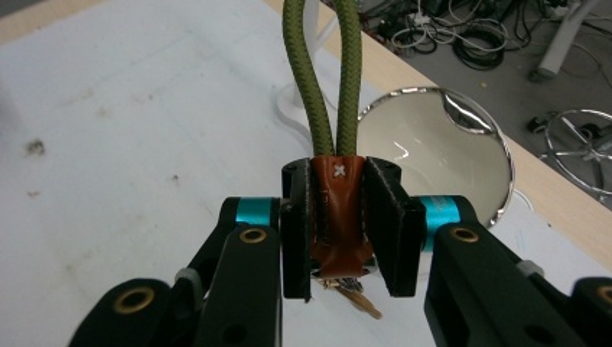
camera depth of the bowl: 11.4 inches
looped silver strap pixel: not visible
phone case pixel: not in the image
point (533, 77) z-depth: 49.6 inches
